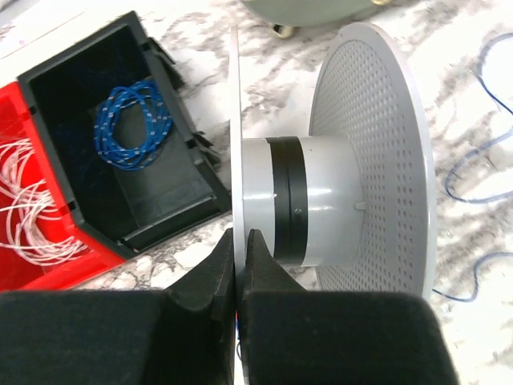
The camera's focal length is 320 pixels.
**Question:** Give your best guess for how wide the black bin at pixel column 129, row 210 is.
(A) 8.2 cm
(B) 12.1 cm
**Answer:** (B)

**Question:** How long do you think the black bin at pixel column 129, row 210 is?
(A) 69.7 cm
(B) 28.5 cm
(C) 44.6 cm
(D) 18.3 cm
**Answer:** (D)

**Question:** Compute the depth of the black bin at pixel column 129, row 210 in camera coordinates.
(A) 15.0 cm
(B) 22.1 cm
(C) 32.5 cm
**Answer:** (C)

